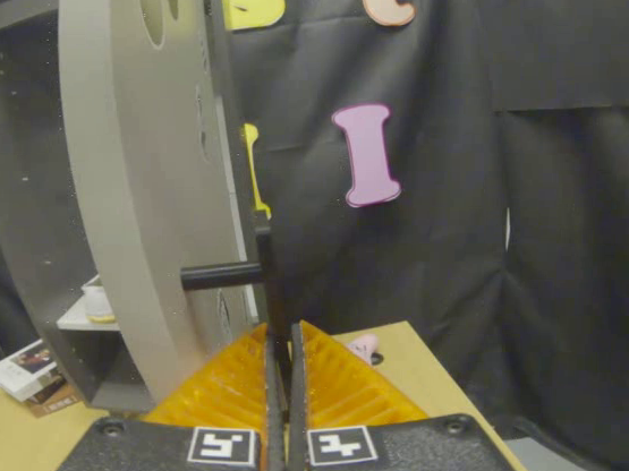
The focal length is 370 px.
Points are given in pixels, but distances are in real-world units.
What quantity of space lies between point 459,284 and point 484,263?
112 mm

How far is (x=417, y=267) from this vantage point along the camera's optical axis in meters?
1.097

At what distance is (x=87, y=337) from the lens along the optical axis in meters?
0.590

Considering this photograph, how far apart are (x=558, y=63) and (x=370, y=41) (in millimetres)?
517

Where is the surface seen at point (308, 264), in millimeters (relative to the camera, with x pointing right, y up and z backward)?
(-15, -96, -1053)

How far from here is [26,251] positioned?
1.445 feet

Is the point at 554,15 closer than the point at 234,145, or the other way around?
the point at 234,145

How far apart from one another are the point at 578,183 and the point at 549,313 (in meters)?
0.429

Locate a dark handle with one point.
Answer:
(219, 276)

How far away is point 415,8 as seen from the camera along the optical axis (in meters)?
0.812

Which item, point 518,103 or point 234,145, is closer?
point 234,145

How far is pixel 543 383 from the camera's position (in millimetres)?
893

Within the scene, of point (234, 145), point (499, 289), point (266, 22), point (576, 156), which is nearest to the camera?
point (234, 145)

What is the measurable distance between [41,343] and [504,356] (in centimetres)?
140.5

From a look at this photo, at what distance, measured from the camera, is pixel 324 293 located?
3.595 feet

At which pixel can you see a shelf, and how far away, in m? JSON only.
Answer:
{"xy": [85, 324], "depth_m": 0.485}

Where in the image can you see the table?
[6,452]

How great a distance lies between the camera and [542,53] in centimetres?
63.5

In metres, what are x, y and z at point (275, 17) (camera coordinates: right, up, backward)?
(-0.091, 0.670, -0.816)

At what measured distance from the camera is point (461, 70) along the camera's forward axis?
2.848 ft
